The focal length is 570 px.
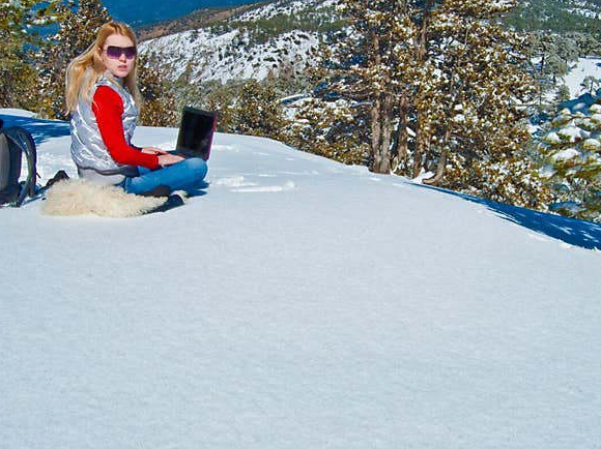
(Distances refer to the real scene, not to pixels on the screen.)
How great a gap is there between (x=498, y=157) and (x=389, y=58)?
515cm

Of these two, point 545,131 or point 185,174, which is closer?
point 185,174

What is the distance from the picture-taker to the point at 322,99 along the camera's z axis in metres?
20.4

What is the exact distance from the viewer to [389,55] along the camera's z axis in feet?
64.3

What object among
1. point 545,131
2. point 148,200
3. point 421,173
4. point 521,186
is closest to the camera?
point 148,200

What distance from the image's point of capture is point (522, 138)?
63.1 feet

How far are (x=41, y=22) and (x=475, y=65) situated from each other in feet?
50.3

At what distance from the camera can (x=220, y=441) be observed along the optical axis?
2237mm

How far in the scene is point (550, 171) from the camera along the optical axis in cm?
560

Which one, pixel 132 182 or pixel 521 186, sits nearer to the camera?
pixel 132 182

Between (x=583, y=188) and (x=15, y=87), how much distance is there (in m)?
31.4

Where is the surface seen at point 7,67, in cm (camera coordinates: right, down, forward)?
(-454, -246, 912)

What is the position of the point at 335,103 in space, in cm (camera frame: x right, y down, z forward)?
(121, -418, 1957)

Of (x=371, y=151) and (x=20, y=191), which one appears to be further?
(x=371, y=151)

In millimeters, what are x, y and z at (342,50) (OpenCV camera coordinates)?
(1585, -6540, 21115)

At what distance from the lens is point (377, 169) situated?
832 inches

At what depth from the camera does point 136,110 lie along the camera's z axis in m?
5.31

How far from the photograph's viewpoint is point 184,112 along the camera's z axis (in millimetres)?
6409

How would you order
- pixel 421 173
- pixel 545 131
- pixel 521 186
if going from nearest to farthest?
pixel 545 131
pixel 521 186
pixel 421 173

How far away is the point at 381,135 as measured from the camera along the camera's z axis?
21486 mm

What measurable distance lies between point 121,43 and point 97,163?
3.47ft

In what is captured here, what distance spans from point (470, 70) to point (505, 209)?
42.3ft

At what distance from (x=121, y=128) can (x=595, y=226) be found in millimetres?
7155
